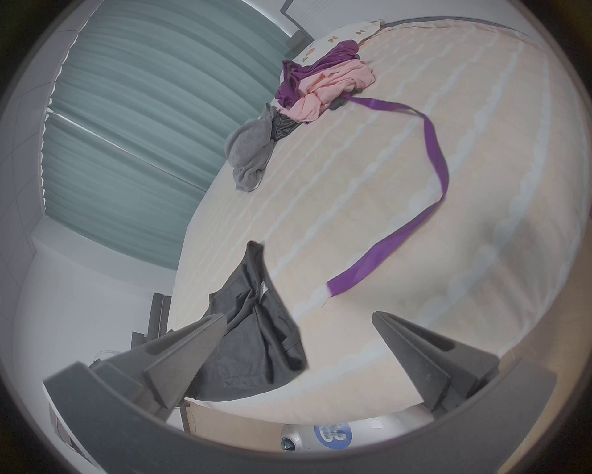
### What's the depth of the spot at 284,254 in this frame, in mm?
236

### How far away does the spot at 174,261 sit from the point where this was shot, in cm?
220.1

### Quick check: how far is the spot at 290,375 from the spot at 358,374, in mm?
72

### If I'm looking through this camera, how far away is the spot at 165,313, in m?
1.803

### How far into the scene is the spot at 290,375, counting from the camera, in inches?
5.4

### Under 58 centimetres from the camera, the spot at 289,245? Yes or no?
yes

